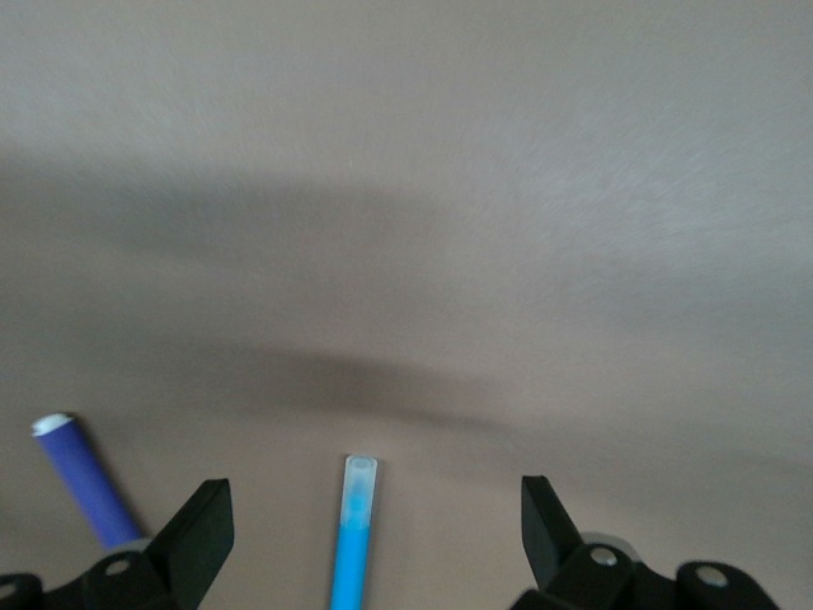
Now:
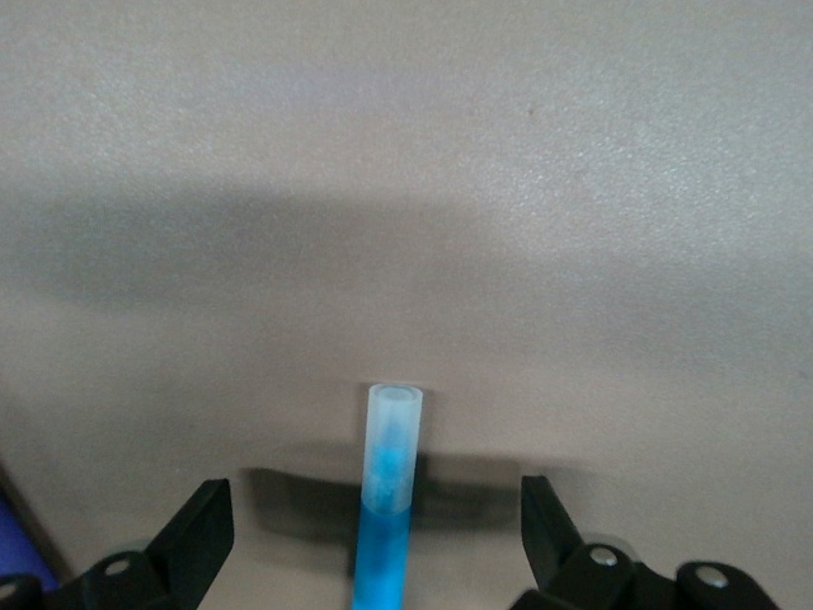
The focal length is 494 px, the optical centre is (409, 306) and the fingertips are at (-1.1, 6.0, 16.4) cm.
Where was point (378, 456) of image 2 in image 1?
[350, 499]
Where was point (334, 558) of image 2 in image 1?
[316, 570]
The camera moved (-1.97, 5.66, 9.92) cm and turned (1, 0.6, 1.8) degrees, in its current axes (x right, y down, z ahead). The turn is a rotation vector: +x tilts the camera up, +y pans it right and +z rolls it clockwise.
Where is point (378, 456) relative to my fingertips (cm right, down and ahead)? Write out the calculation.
Same point in image 1: (350, 499)
Lens distortion: small
Without the rotation = (350, 499) rotated by (-1, -0.6, -1.8) degrees = (351, 511)
Disparity in y = 511 - 456 = 55 px
Pixels from centre = 511 - 306 = 205 px
Depth = (focal length * move down - pixels from centre * move ahead) / disparity = (494 * 5.66 - 205 * 9.92) / 55 = (2796.04 - 2033.6) / 55 = 762.44 / 55 = 13.9 cm
Right of the camera = (x - centre x) * depth / focal length = (378 - 409) * 13.9 / 494 = -0.9 cm
Down from the camera = (y - centre y) * depth / focal length = (456 - 306) * 13.9 / 494 = 4.2 cm
Offset = (right, down, depth) - fingertips = (-0.9, 4.2, 13.9) - (-1.1, 6.0, 16.4) = (0.2, -1.8, -2.5) cm
If I closed now, would that point be between the fingertips? no
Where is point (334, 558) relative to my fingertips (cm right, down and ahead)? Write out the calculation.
Same point in image 1: (316, 570)
Lens distortion: small, but the shift is too small to rely on once the turn is undone
Estimated depth: about 15.4 cm
Right of the camera = (x - centre x) * depth / focal length = (334 - 409) * 15.4 / 494 = -2.3 cm
Down from the camera = (y - centre y) * depth / focal length = (558 - 306) * 15.4 / 494 = 7.9 cm
Offset = (right, down, depth) - fingertips = (-2.3, 7.9, 15.4) - (-1.1, 6.0, 16.4) = (-1.2, 1.9, -1.0) cm
If I closed now, would that point be between the fingertips? no
